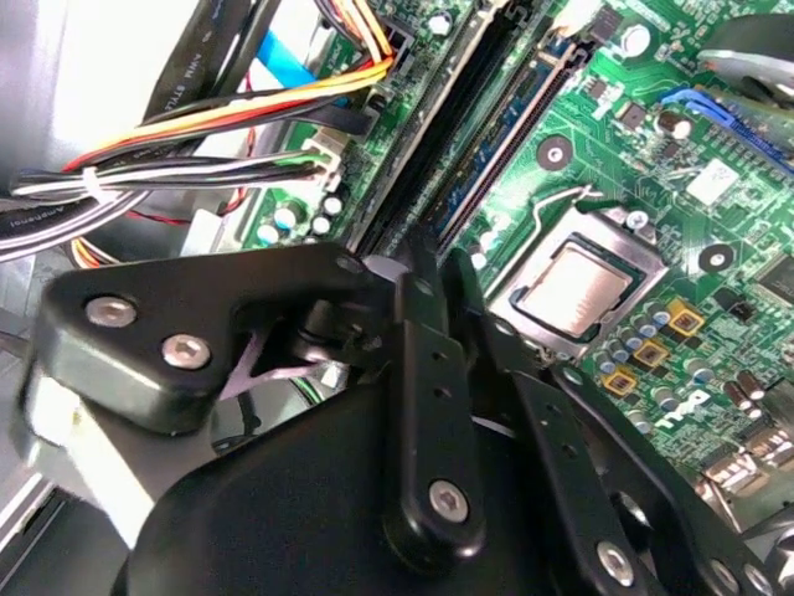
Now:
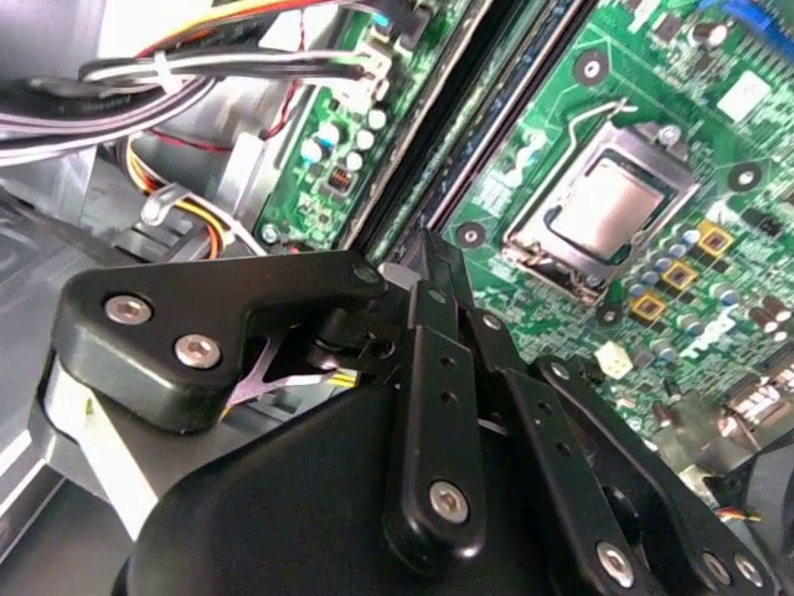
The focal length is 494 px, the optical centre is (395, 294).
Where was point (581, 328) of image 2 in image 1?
hidden
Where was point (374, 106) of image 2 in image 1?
[327, 195]
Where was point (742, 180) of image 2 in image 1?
[713, 262]
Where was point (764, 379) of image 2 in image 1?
[741, 448]
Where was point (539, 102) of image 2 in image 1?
[502, 185]
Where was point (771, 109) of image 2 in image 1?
[741, 195]
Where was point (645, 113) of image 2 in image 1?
[612, 198]
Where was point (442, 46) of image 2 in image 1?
[399, 131]
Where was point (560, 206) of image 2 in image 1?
[526, 286]
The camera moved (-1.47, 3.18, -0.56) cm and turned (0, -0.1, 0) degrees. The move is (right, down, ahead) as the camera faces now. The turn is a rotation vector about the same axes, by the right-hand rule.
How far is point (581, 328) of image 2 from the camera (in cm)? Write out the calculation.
In image 1: hidden, so can't triangulate
Estimated depth ~ 22.8 cm
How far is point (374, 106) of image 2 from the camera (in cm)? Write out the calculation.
In image 1: (327, 195)
Lens distortion: small
With the camera's turn undone = (327, 195) rotated by (0, 0.1, 0) degrees = (328, 195)
Parallax in y = 195 - 106 = 89 px
Pixels from centre = 195 - 294 = -99 px
Depth = (focal length * move down - pixels from centre * move ahead) / parallax = (494 * 3.18 - (-99) * (-0.56)) / 89 = (1570.92 - 55.44) / 89 = 1515.48 / 89 = 17.0 cm
